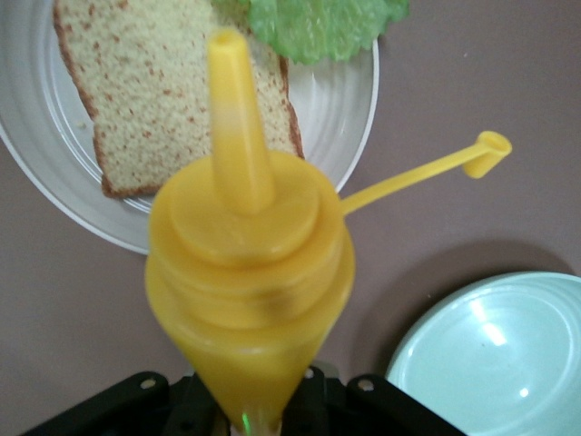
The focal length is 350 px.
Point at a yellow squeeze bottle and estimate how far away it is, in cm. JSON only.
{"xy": [251, 267], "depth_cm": 6.7}
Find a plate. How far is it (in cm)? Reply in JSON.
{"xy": [45, 123], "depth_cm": 18.7}
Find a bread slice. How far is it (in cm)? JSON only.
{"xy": [133, 54], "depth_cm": 17.3}
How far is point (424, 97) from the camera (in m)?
0.217
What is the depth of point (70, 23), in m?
0.166
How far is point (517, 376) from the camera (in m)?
0.288
